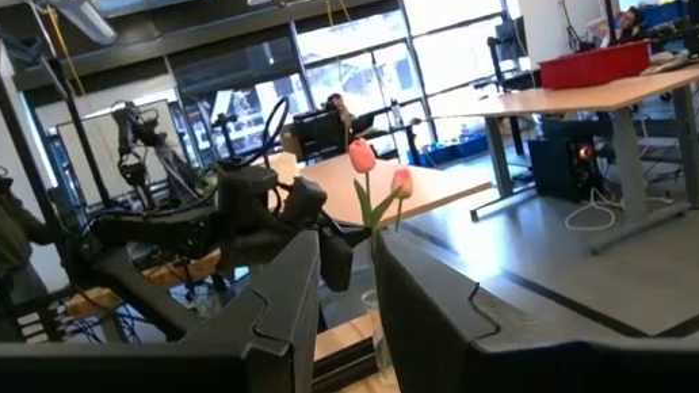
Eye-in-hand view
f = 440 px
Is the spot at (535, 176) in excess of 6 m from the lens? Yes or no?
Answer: no
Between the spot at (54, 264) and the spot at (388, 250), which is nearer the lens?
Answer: the spot at (388, 250)
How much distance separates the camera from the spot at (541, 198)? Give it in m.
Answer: 3.72 m
